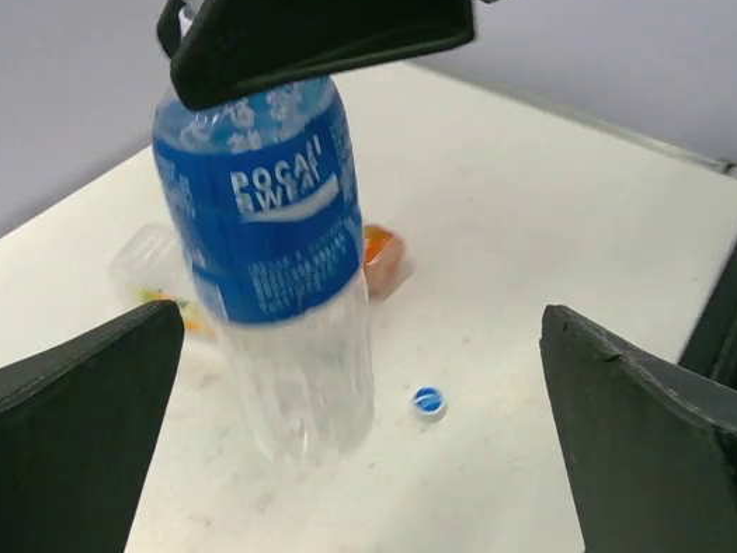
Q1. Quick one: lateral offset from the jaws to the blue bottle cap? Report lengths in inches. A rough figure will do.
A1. 2 inches to the right

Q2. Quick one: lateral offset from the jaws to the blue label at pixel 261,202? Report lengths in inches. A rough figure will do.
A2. 1 inch to the left

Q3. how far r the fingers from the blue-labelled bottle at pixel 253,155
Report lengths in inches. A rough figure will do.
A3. around 2 inches

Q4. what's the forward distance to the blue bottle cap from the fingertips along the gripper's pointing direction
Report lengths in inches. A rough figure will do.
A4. around 6 inches

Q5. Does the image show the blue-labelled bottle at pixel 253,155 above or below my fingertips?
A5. above

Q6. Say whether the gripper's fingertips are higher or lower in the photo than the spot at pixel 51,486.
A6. higher

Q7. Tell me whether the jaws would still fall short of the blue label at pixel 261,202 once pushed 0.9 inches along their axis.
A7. yep

